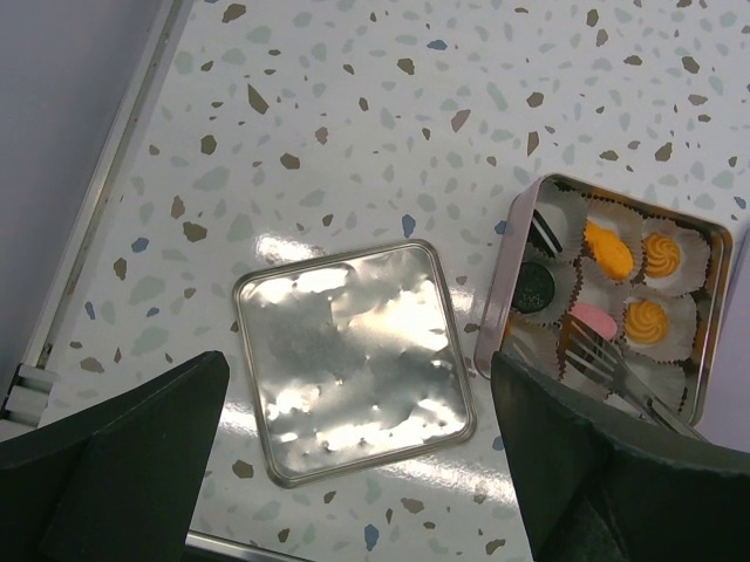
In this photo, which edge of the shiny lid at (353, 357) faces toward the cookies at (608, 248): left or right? Right
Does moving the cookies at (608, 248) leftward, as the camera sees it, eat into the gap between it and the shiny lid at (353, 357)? Yes
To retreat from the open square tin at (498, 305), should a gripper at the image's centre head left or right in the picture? Left
